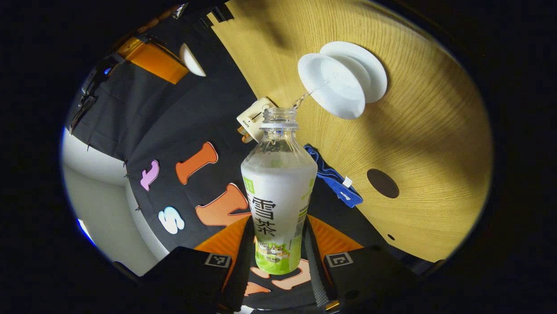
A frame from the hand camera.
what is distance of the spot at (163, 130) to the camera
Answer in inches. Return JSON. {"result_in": 24.4}
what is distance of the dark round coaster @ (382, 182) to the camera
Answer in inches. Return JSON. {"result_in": 9.2}
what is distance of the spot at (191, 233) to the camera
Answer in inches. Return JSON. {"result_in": 23.2}
